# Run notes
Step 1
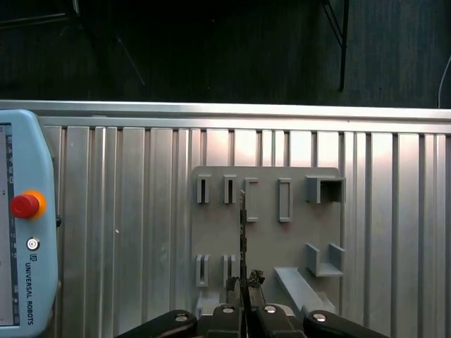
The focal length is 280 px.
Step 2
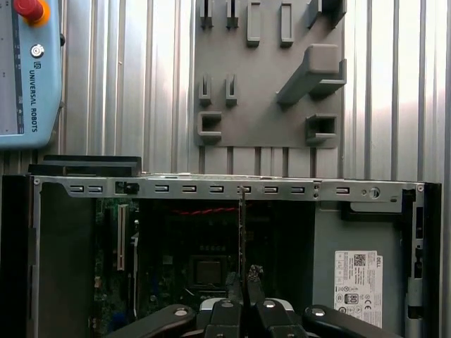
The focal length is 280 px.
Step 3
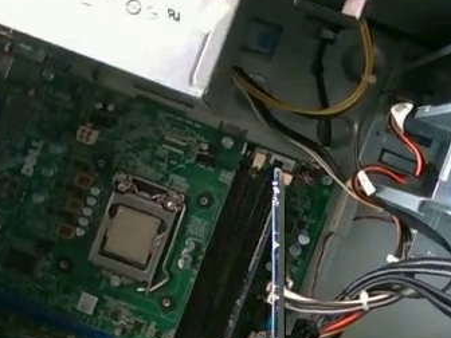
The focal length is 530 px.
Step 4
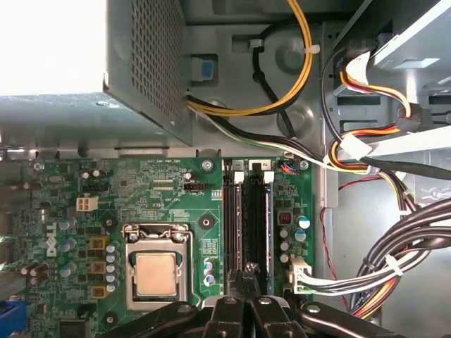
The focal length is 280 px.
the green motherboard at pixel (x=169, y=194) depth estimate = 213 millimetres.
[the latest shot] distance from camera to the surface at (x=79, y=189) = 215 millimetres.
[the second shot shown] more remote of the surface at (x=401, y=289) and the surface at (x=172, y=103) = The surface at (x=172, y=103).
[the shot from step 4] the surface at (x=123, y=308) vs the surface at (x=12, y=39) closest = The surface at (x=12, y=39).
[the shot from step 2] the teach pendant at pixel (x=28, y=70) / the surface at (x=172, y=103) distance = 185 millimetres.
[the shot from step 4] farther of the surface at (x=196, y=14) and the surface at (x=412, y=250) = The surface at (x=196, y=14).
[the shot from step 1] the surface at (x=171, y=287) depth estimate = 391 millimetres.
